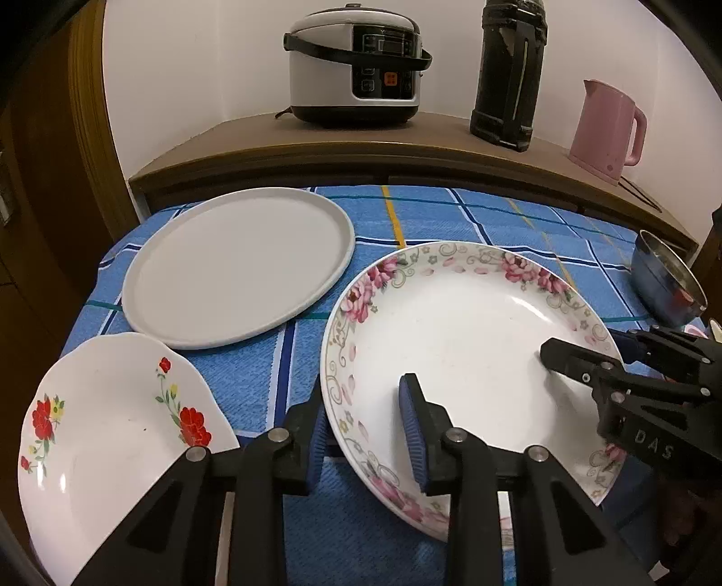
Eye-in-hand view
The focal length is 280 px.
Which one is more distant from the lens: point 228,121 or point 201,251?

Point 228,121.

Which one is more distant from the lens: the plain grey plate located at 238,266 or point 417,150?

Point 417,150.

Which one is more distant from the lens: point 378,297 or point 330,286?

Point 330,286.

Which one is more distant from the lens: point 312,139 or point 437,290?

Point 312,139.

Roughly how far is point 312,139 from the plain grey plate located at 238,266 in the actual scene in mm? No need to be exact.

206 millimetres.

